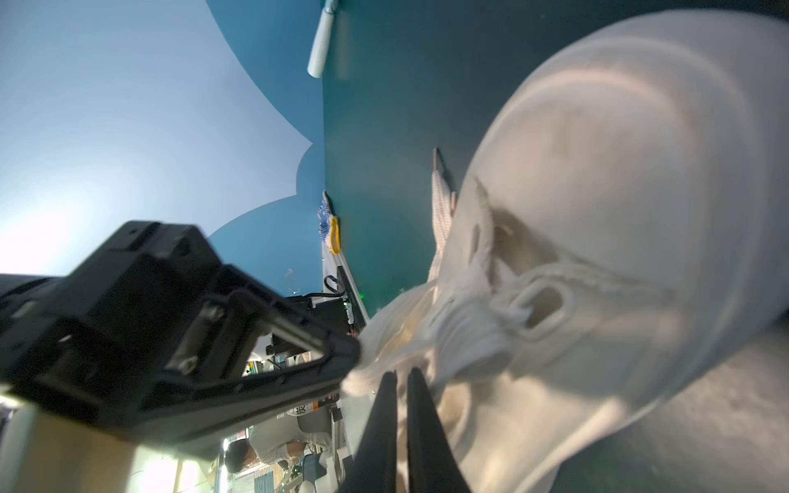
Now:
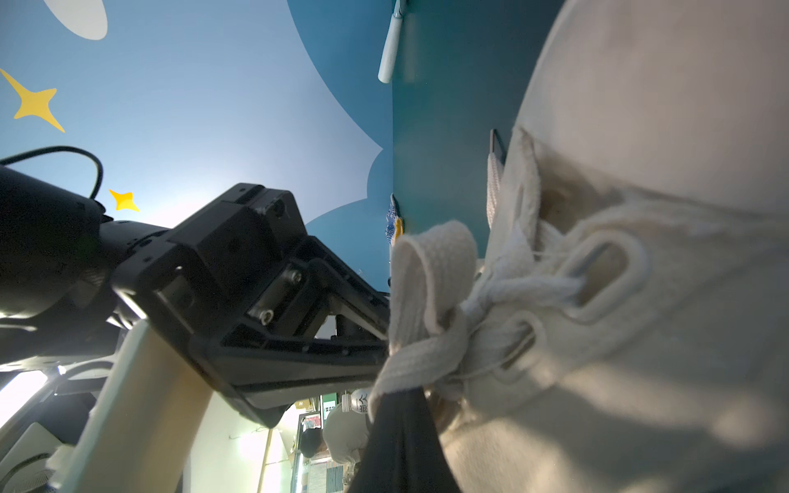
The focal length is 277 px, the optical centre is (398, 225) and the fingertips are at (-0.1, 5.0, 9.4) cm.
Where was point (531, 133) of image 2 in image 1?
[486, 187]
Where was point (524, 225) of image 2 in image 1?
[481, 259]
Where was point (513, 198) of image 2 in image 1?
[468, 232]
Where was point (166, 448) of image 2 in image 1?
out of view
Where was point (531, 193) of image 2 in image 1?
[487, 235]
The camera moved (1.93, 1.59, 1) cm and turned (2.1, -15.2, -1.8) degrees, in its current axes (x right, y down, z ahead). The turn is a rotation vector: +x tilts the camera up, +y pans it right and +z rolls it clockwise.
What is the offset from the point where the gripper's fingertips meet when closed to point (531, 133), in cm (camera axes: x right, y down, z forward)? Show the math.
Same point in image 1: (486, 187)
Lens distortion: small
With the camera's turn undone = (486, 187) rotated by (-2.1, 15.2, 1.8) degrees = (577, 197)
Disparity in y = 197 − 133 = 64 px
Pixels from centre = 197 − 225 = -28 px
Depth = (focal length × move down − pixels from centre × move ahead) ÷ disparity = (277 × 1.59 − (-28) × 1) ÷ 64 = (440.43 − (-28)) ÷ 64 = 468.43 ÷ 64 = 7.3 cm
Right of the camera = (x − centre x) × depth ÷ focal length = (531 − 398) × 7.3 ÷ 277 = 3.5 cm
Down from the camera = (y − centre y) × depth ÷ focal length = (133 − 225) × 7.3 ÷ 277 = -2.4 cm
Offset = (right, down, depth) − fingertips = (3.5, -2.4, 7.3) − (-0.1, 5.0, 9.4) = (3.6, -7.4, -2.1) cm
Would closing now pinch that exact spot? no
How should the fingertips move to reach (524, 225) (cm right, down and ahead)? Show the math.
Same point in image 1: (481, 259)
Lens distortion: small
With the camera's turn undone = (481, 259) rotated by (-2.1, 15.2, 1.8) degrees = (570, 279)
Disparity in y = 279 − 225 = 54 px
Pixels from centre = 279 − 225 = 54 px
Depth = (focal length × move down − pixels from centre × move ahead) ÷ disparity = (277 × 1.59 − 54 × 1) ÷ 54 = (440.43 − 54) ÷ 54 = 386.43 ÷ 54 = 7.2 cm
Right of the camera = (x − centre x) × depth ÷ focal length = (524 − 398) × 7.2 ÷ 277 = 3.3 cm
Down from the camera = (y − centre y) × depth ÷ focal length = (225 − 225) × 7.2 ÷ 277 = 0.0 cm
Offset = (right, down, depth) − fingertips = (3.3, 0.0, 7.2) − (-0.1, 5.0, 9.4) = (3.4, -5.0, -2.2) cm
Would closing now pinch that exact spot? no
